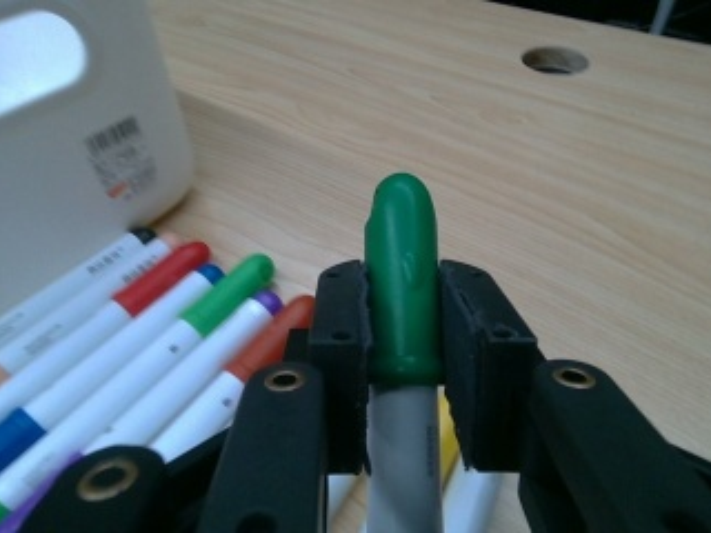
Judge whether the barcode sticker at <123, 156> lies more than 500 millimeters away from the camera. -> Nope
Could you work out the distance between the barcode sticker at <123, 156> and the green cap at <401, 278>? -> Looks like 17.0 centimeters.
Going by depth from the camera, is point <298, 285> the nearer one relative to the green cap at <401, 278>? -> Nope
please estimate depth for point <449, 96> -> About 33.4 centimeters.
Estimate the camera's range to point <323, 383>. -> Approximately 6.6 centimeters.
